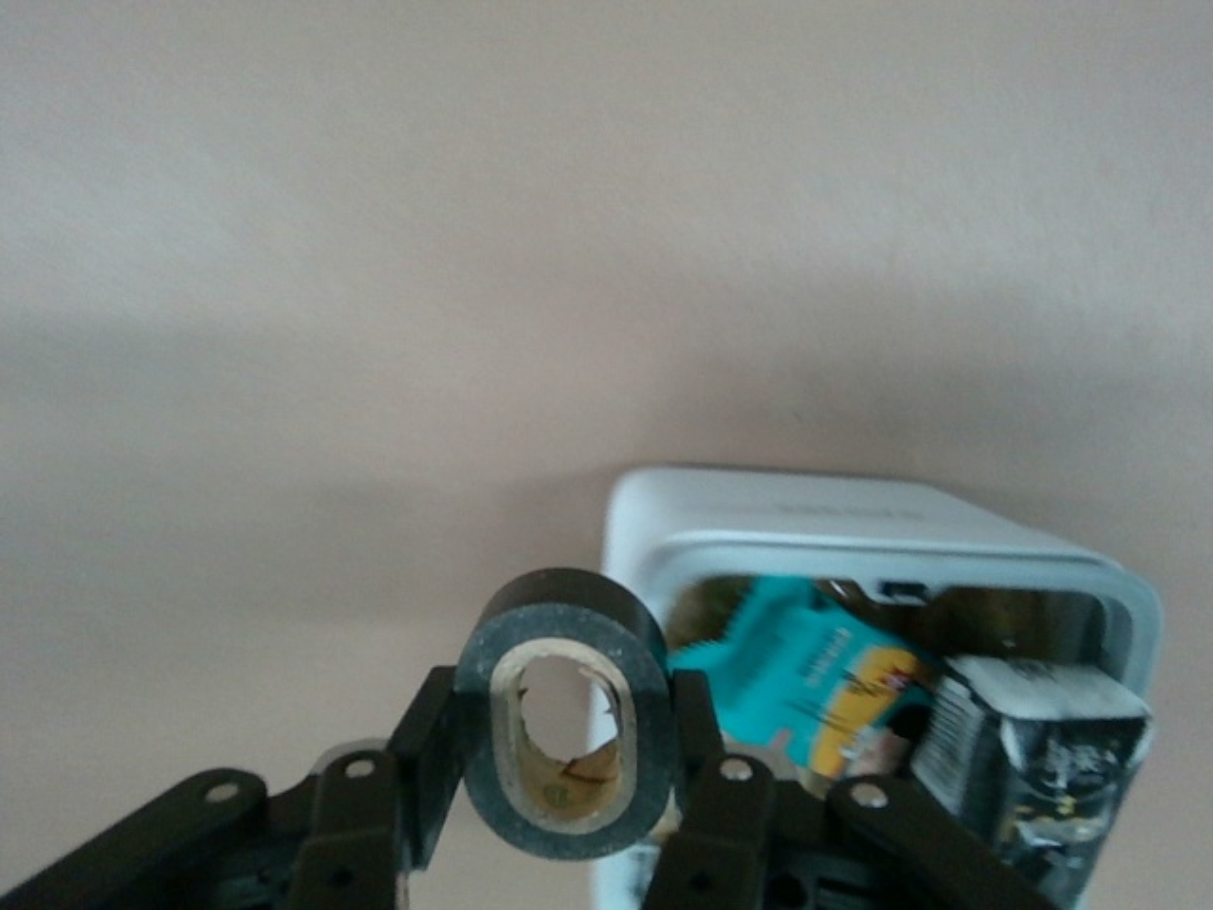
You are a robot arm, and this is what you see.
Assuming the axes x right, y down, z forward, what is the location of the dark tape roll in inches relative to the camera?
Answer:
(-0.3, 1.0, 5.7)
How many inches is the wrapper from the camera along each axis? The axes are x right, y down, z forward; give signed x, y, z.
Answer:
(4.2, 3.0, 7.2)
